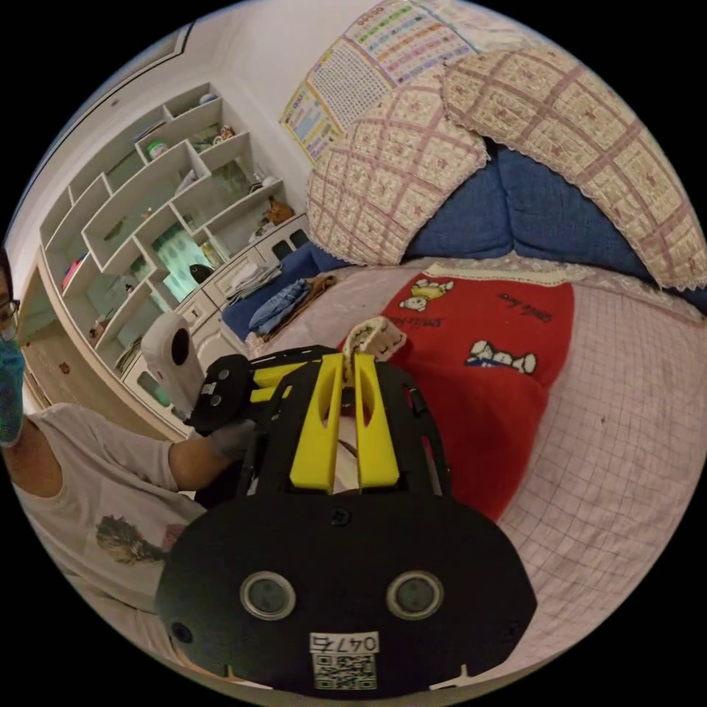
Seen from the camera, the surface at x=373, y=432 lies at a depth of 3 inches.
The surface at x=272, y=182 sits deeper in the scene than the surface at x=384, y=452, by 51 inches.
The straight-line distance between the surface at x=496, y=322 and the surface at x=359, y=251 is 28 inches.
